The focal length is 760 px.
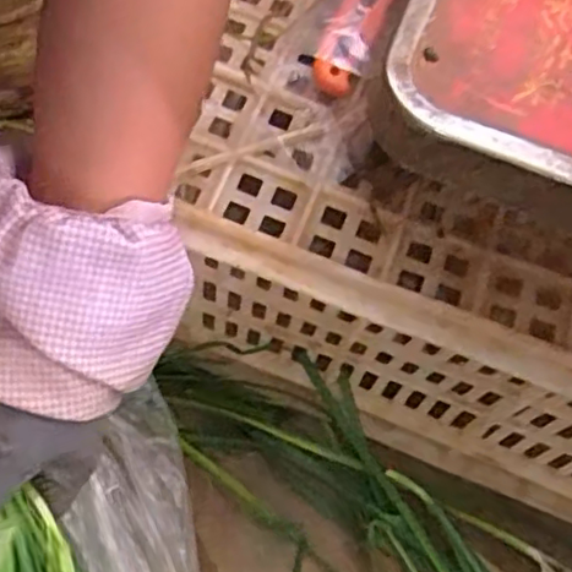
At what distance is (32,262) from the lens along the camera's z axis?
310 millimetres

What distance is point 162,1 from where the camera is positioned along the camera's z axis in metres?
0.310

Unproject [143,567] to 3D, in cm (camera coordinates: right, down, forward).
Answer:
(-8.2, 16.2, 43.9)

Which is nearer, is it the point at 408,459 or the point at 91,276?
the point at 91,276

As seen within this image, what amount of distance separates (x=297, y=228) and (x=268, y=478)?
0.638 ft

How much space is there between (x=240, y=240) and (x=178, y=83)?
0.086m

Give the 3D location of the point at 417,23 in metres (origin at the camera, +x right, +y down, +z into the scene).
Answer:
(0.055, -0.111, 0.327)

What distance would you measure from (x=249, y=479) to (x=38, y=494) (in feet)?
0.535

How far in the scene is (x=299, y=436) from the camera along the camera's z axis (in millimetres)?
511

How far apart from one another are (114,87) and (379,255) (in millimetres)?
158

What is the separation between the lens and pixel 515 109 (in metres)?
0.316

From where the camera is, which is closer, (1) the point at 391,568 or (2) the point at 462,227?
(2) the point at 462,227

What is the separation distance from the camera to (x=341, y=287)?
1.230 feet

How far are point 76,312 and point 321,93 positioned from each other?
18.6cm

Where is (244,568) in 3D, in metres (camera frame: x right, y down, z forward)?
(-0.027, 0.176, 0.482)

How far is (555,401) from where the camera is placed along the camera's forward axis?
0.415 m

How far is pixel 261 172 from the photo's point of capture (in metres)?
0.397

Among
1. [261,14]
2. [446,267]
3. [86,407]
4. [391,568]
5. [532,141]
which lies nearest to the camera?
[532,141]

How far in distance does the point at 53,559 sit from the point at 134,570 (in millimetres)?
77

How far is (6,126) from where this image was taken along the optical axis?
58.2cm

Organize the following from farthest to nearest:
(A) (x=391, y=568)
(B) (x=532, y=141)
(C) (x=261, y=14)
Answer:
(A) (x=391, y=568) > (C) (x=261, y=14) > (B) (x=532, y=141)

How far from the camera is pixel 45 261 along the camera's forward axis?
31.0 cm

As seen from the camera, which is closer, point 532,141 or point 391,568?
point 532,141
